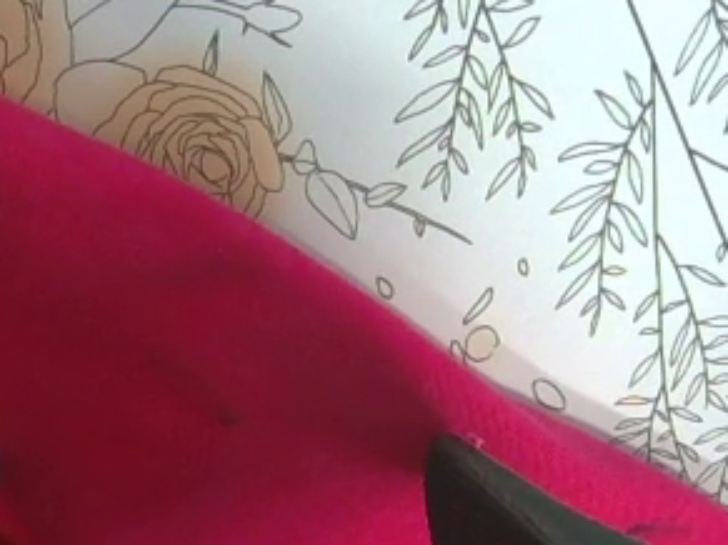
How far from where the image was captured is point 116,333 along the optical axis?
0.464ft

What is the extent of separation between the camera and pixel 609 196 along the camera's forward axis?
0.161 m

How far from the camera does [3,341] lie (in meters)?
0.138

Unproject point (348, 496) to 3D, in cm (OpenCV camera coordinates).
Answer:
(-0.3, 3.6, 15.8)

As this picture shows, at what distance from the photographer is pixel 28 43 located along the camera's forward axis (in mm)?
129

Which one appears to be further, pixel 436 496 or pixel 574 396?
pixel 574 396

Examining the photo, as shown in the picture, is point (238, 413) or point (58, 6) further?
point (238, 413)

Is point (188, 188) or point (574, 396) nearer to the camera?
point (188, 188)

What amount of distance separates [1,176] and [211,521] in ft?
0.206

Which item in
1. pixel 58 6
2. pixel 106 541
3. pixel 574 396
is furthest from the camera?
pixel 574 396

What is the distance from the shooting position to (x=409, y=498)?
16.1cm

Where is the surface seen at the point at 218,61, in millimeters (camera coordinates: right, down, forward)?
(-20, -29, 137)

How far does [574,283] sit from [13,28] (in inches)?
3.71

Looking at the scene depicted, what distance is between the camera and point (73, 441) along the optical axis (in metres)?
0.146

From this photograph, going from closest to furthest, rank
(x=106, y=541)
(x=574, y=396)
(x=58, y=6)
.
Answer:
(x=58, y=6) < (x=106, y=541) < (x=574, y=396)

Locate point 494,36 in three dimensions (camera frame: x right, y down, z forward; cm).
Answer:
(1.8, -3.4, 14.7)

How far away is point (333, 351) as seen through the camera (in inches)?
5.94

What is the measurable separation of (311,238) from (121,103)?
0.035m

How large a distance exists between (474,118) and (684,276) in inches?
1.84

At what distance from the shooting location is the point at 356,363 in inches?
5.99

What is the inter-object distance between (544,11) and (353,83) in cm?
2.9

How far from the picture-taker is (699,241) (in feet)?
0.551

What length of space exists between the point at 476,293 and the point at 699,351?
0.140 feet
